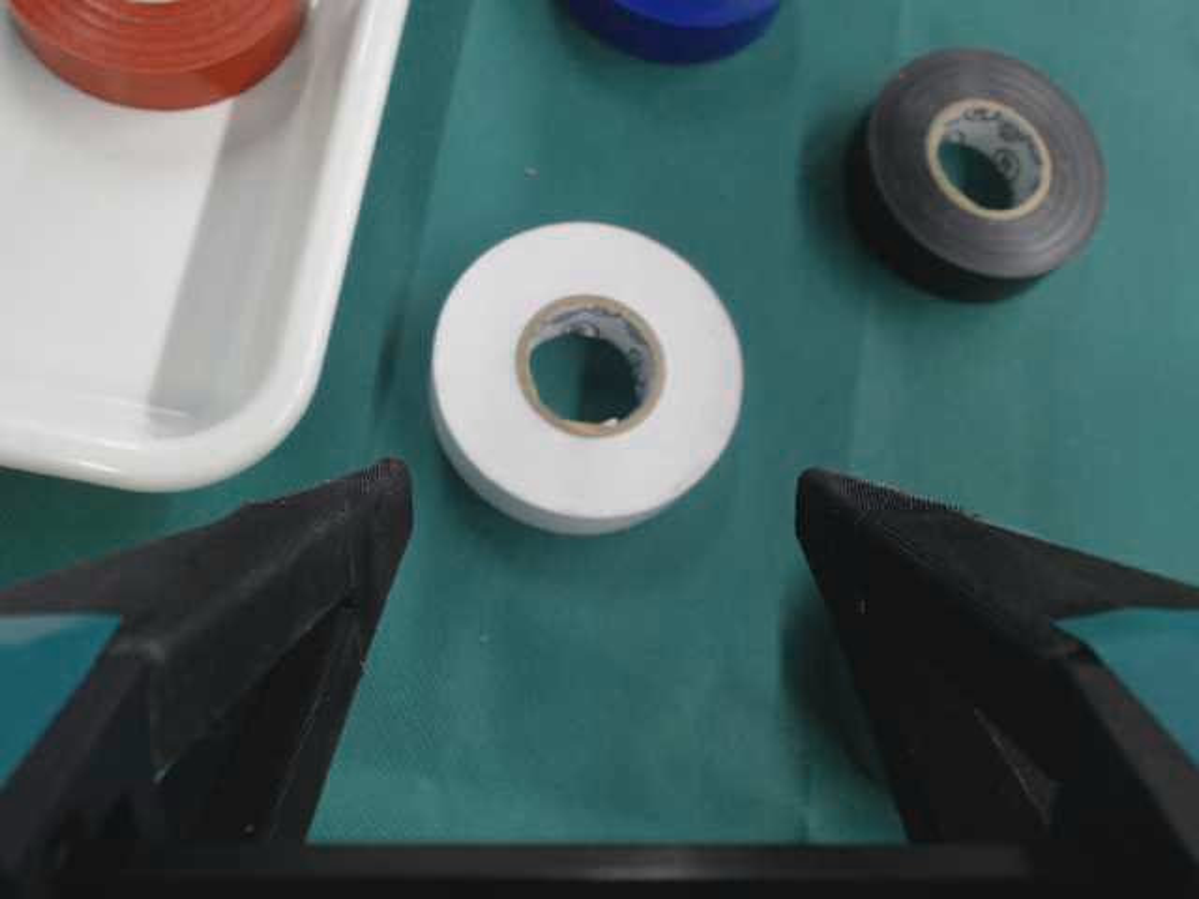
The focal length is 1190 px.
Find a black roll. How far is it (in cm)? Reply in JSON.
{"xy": [960, 248], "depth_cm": 31.1}
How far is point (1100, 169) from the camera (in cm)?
32.6
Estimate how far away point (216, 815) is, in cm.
12.5
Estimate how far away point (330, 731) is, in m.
0.138
